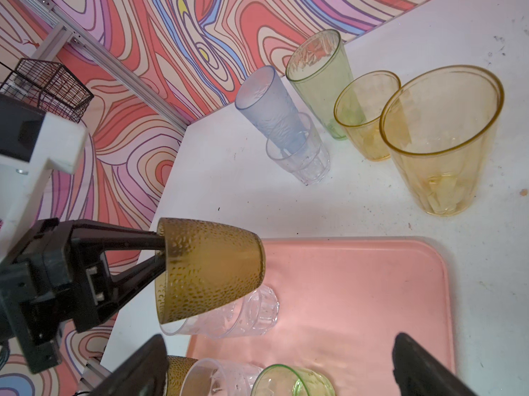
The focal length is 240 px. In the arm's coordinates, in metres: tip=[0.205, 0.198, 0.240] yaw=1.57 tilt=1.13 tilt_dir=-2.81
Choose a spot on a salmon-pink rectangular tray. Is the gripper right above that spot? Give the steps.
Salmon-pink rectangular tray: pixel (358, 290)
Going straight down, the gripper lands at: (396, 360)
Gap right in the picture ≈ -0.025 m
Gap up in the picture ≈ 0.072 m
Picture right, in the arm's axes = (cos(yaw), sin(yaw)) = (cos(1.57), sin(1.57)) = (0.001, 1.000)
Picture up, in the arm's axes = (-sin(yaw), cos(yaw)) = (-1.000, 0.001)
Move = gap right × picture right + gap up × picture up = -0.025 × (0.001, 1.000) + 0.072 × (-1.000, 0.001) = (-0.072, -0.025) m
New position = tip + move = (0.205, 0.198) + (-0.072, -0.025) = (0.133, 0.173) m
Distance to move = √((-0.072)² + (-0.025)²) = 0.076 m
Lined up (within 0.02 m)? 0.076 ≥ 0.02, so no
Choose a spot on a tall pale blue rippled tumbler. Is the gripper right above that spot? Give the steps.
Tall pale blue rippled tumbler: pixel (264, 103)
Going straight down, the gripper lands at: (396, 360)
Gap right in the picture ≈ -0.077 m
Gap up in the picture ≈ 0.315 m
Picture right, in the arm's axes = (cos(yaw), sin(yaw)) = (cos(1.57), sin(1.57)) = (0.001, 1.000)
Picture up, in the arm's axes = (-sin(yaw), cos(yaw)) = (-1.000, 0.001)
Move = gap right × picture right + gap up × picture up = -0.077 × (0.001, 1.000) + 0.315 × (-1.000, 0.001) = (-0.315, -0.077) m
New position = tip + move = (0.205, 0.198) + (-0.315, -0.077) = (-0.110, 0.121) m
Distance to move = √((-0.315)² + (-0.077)²) = 0.324 m
Lined up (within 0.02 m)? 0.324 ≥ 0.02, so no
